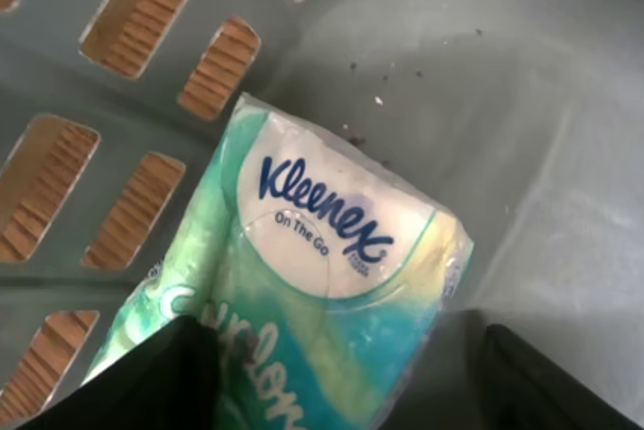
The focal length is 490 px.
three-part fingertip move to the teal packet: 0.3 centimetres to the left, 2.6 centimetres up and 0.7 centimetres back
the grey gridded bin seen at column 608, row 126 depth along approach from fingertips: 2.3 centimetres
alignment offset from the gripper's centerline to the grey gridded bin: 5.5 centimetres to the right and 3.7 centimetres up
